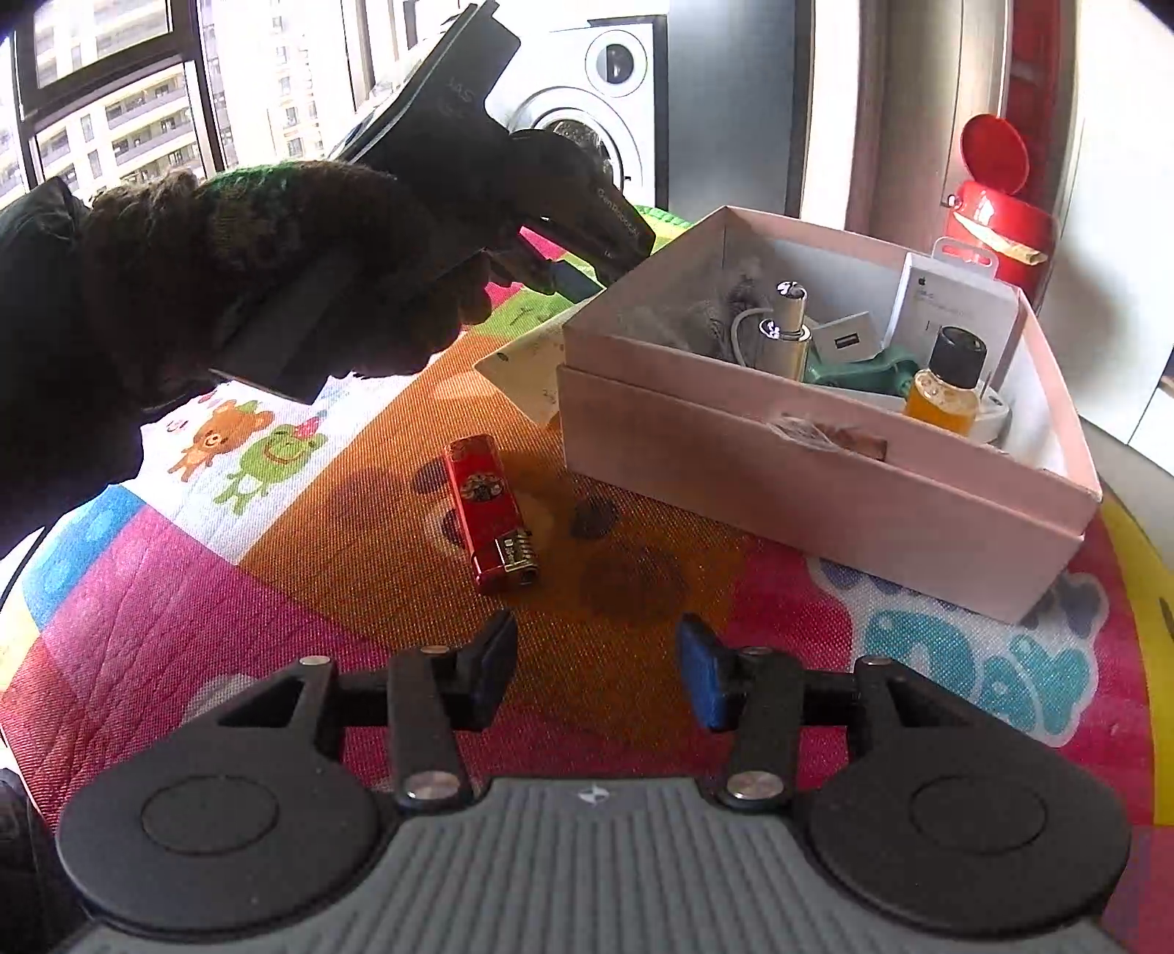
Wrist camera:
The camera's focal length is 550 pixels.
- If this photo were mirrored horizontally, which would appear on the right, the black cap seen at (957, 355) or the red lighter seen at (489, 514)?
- The red lighter.
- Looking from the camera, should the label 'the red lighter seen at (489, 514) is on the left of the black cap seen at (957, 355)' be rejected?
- No.
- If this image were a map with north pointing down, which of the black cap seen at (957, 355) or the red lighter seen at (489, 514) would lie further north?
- The red lighter.
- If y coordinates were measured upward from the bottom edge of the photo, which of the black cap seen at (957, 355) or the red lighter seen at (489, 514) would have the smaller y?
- The red lighter.
